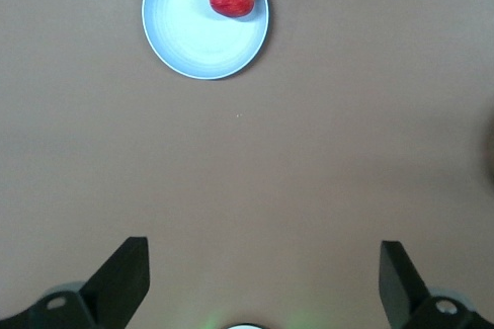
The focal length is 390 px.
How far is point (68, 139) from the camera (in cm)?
67.8
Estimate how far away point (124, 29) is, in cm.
64.1
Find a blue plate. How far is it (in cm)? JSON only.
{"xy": [207, 45], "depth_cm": 62.9}
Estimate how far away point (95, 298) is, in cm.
11.3
